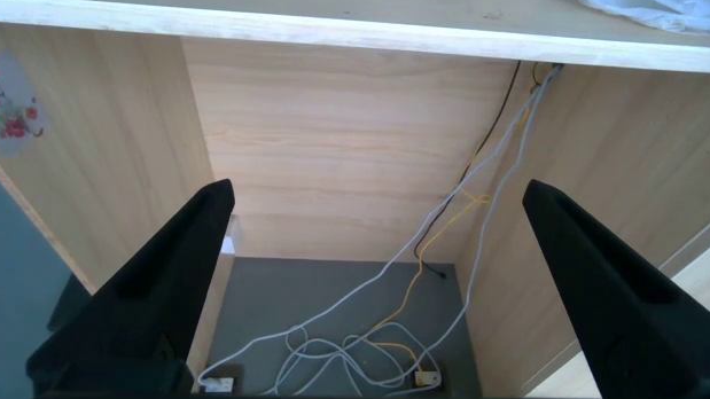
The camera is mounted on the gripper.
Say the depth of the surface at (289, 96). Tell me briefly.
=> In camera coordinates, the surface at (289, 96) has a depth of 0.844 m.
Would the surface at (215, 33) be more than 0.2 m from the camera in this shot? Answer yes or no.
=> Yes
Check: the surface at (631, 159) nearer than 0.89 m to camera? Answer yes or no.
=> Yes
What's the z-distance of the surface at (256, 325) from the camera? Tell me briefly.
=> The range from the camera to the surface at (256, 325) is 1.110 m.
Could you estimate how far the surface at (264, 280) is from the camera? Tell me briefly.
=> The range from the camera to the surface at (264, 280) is 1.199 m.
